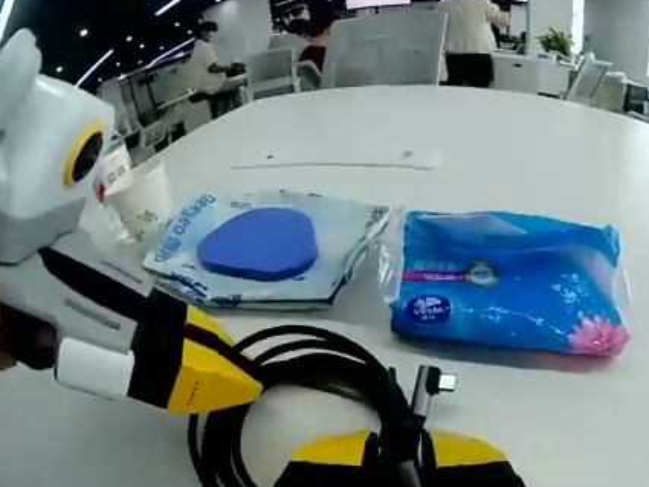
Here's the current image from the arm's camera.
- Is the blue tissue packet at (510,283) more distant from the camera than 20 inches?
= No
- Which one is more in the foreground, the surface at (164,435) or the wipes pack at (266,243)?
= surface at (164,435)
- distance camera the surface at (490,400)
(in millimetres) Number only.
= 129
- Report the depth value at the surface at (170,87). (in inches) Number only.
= 174.8
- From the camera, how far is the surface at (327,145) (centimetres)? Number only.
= 46.4
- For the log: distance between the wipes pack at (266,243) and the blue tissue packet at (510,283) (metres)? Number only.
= 0.179
